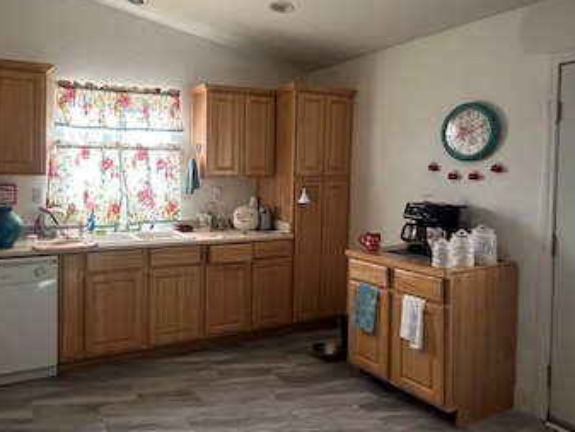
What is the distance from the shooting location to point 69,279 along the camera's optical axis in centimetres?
336

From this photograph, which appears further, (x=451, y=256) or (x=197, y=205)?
(x=197, y=205)

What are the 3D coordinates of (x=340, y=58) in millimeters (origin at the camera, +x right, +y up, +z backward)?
(464, 1486, -4704)

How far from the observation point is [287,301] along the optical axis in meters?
4.50

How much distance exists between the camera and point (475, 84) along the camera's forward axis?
142 inches

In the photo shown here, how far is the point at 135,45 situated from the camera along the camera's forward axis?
4159 mm

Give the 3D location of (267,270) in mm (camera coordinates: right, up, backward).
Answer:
(-211, -468, -4365)

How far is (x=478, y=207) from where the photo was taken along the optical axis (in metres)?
3.63

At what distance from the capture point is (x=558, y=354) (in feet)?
10.8

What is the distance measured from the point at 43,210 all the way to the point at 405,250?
2.82 meters

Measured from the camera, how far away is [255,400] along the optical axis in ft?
10.8

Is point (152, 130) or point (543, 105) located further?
point (152, 130)

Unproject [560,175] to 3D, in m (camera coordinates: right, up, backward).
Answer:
(1.57, 0.25, -3.20)

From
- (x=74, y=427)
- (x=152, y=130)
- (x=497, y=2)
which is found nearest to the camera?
(x=74, y=427)

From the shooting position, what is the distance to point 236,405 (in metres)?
3.20

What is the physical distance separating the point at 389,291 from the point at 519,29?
6.06ft

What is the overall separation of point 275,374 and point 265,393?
32cm

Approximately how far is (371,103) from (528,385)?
7.97 feet

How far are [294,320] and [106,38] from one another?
2.98m

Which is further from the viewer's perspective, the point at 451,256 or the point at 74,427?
the point at 451,256

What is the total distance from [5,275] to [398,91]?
10.9 ft

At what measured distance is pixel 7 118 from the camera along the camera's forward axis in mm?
3308

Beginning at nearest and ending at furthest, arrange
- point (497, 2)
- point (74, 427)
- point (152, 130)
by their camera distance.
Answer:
point (74, 427) < point (497, 2) < point (152, 130)
